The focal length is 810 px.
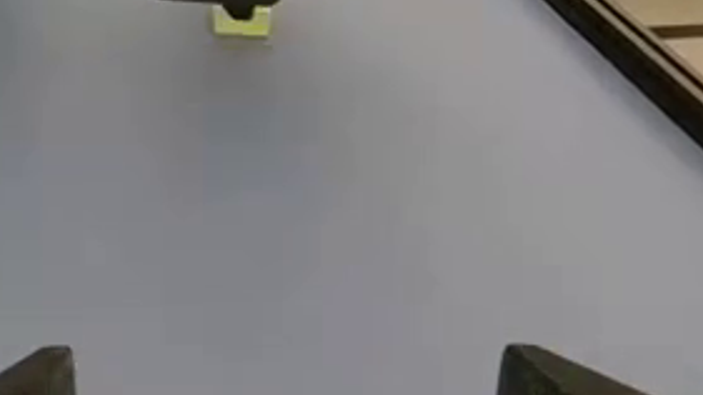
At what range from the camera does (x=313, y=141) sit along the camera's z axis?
383 millimetres

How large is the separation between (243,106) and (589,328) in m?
0.182

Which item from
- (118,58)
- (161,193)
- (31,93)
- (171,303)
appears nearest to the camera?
(171,303)

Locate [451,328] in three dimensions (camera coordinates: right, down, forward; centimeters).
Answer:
(3.6, 5.0, 31.4)

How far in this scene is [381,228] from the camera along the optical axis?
0.347 metres

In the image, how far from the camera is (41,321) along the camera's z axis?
0.891 ft

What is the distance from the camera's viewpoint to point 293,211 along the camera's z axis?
0.343 meters

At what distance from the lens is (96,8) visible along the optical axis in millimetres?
432

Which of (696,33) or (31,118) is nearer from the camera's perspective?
(31,118)

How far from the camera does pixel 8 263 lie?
0.942 ft

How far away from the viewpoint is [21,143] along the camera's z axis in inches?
13.31

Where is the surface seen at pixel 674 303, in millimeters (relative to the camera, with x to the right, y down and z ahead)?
(127, 44, 351)

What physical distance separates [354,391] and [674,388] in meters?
0.120

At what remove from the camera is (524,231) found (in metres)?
0.366

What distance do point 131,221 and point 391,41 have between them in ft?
0.680

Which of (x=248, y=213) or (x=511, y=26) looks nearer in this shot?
(x=248, y=213)

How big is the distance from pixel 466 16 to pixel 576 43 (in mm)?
64

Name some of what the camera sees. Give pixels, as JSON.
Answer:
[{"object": "cube", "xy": [258, 26]}]
